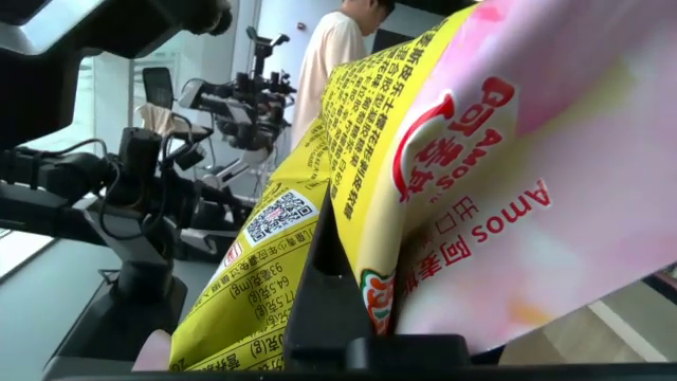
3D distance between the spot at [156, 185] and the spot at [205, 90]:
1141 mm
depth reading for the spot at [165, 222]:
538 mm
the spot at [205, 90] vs the spot at [20, 121] nearer:
the spot at [20, 121]
farthest of the spot at [126, 272] and the spot at [43, 175]:
the spot at [126, 272]
the spot at [119, 311] depth estimate:
552 mm
the spot at [156, 185] distance from lens:
521 mm
